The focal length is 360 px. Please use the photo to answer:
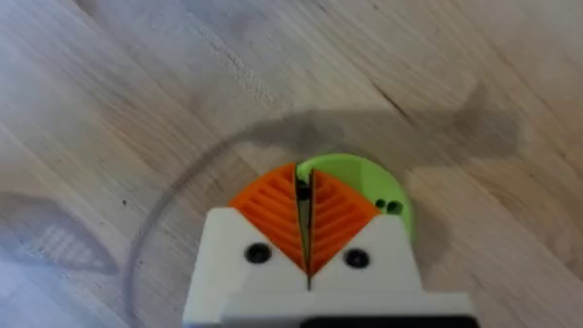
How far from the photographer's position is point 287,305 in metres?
0.111

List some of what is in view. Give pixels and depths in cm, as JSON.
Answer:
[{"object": "green disc", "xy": [374, 182], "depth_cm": 20.4}]

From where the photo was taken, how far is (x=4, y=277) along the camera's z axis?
9.63 inches

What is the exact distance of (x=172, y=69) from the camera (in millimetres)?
227

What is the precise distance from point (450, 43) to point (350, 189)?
11.7 centimetres

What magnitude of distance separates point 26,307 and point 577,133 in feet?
1.237

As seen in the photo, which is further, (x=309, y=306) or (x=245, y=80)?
(x=245, y=80)

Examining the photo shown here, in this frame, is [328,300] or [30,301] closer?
[328,300]

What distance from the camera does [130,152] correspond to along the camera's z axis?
23.3 centimetres

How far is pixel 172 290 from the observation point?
0.239 meters

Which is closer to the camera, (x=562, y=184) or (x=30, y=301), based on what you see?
(x=562, y=184)

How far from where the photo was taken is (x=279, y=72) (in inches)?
8.81

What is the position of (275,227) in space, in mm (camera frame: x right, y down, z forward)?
(-7, 30, 165)

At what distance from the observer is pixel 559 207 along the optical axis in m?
0.222

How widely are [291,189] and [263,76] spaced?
8.2 cm

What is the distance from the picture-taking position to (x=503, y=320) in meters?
0.230

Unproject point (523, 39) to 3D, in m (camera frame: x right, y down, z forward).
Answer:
(0.142, -0.077, 0.215)

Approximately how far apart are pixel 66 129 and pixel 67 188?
39 mm
